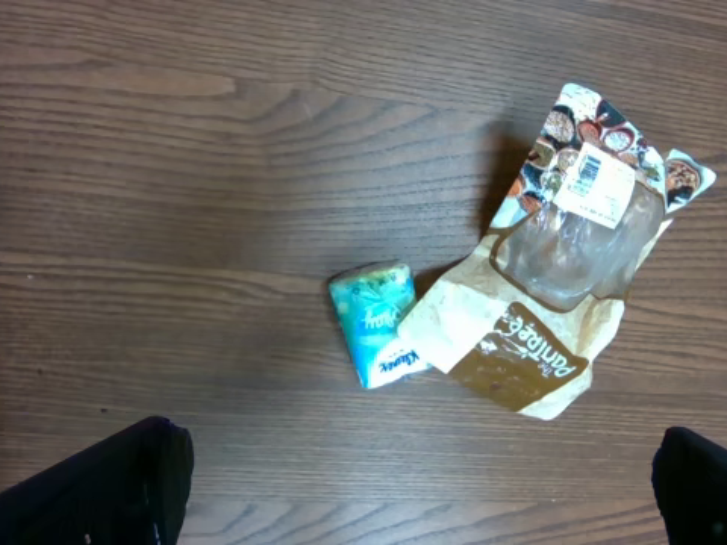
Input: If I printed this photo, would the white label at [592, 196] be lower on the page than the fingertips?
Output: no
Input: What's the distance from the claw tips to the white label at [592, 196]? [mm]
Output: 240 millimetres
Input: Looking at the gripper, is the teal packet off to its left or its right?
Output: left
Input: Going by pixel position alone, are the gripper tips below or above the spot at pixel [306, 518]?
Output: above
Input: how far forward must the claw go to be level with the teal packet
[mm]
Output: 203 millimetres
